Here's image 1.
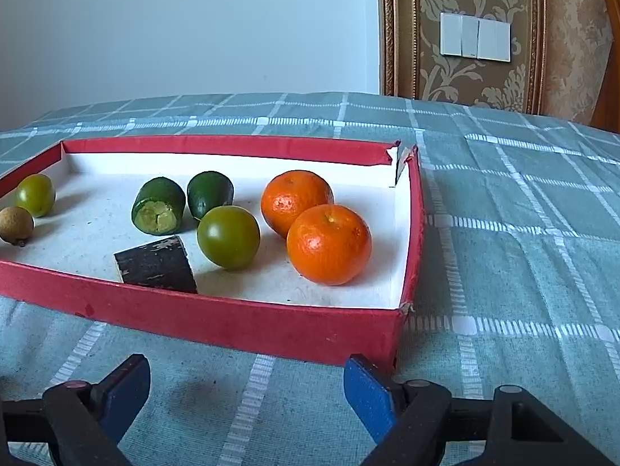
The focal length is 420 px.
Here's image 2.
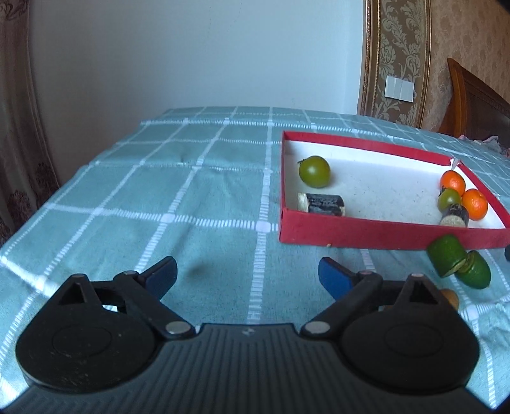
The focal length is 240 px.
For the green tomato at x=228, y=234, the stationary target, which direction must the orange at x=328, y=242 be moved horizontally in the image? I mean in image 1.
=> Left.
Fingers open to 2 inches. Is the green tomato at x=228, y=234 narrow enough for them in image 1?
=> Yes.
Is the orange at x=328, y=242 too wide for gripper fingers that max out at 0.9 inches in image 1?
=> Yes.
